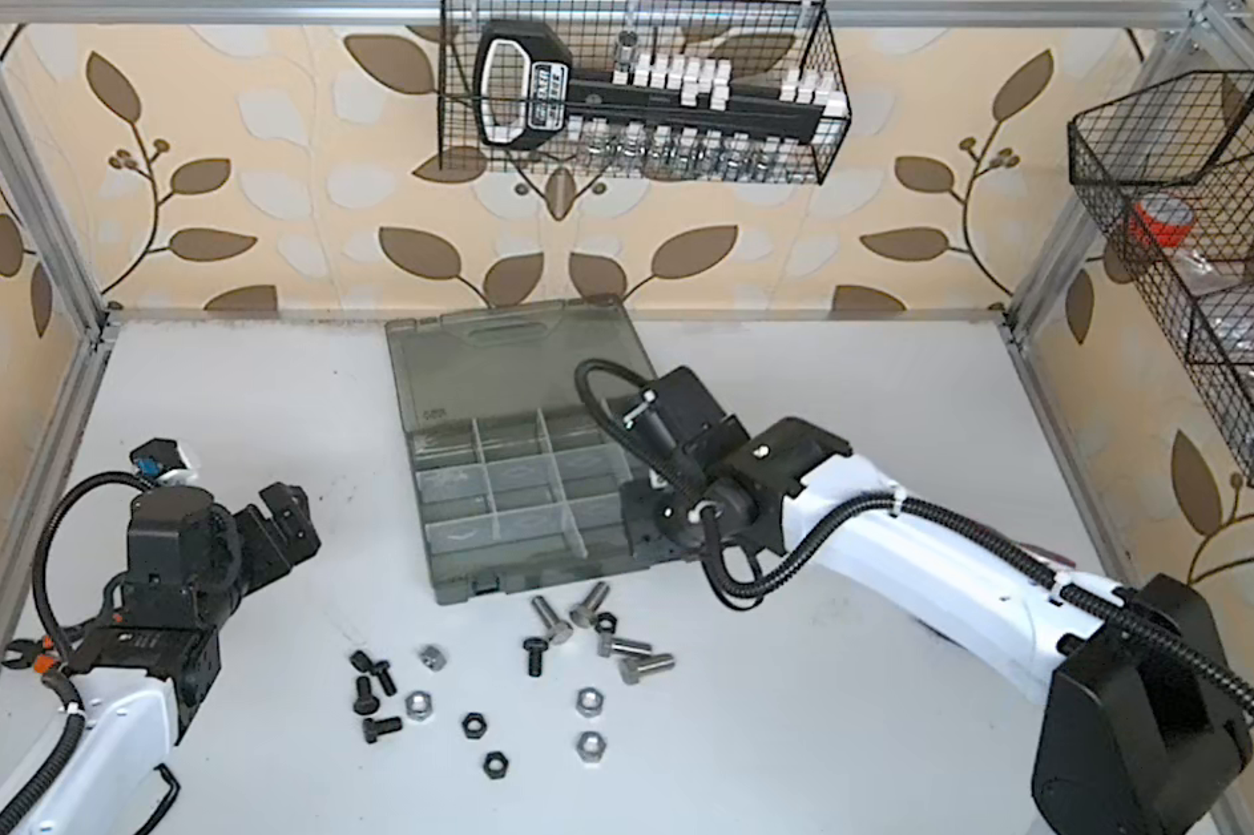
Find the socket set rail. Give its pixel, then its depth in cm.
(638, 115), 85.8 cm
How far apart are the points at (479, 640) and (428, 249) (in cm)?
48.5
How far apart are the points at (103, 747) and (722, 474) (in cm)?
39.8
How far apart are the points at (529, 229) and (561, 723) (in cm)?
56.7
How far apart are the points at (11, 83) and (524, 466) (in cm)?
67.0
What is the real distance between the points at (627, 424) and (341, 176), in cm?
55.3
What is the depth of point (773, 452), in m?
0.630
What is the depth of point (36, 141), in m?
1.078
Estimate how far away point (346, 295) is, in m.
1.249
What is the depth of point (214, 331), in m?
1.223
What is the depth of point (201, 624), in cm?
66.9
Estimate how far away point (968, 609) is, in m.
0.515
